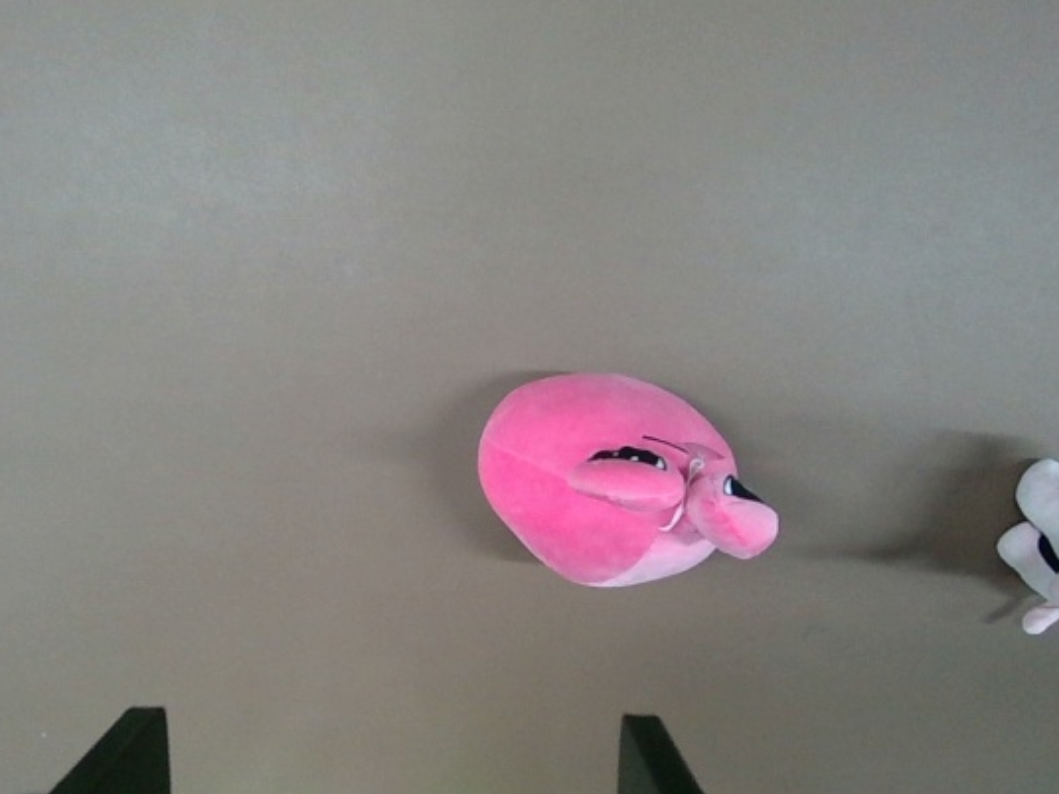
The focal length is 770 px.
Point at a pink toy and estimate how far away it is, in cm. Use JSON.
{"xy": [605, 473], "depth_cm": 43.4}
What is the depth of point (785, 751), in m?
0.658
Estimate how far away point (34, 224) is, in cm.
57.9
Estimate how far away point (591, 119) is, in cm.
54.4
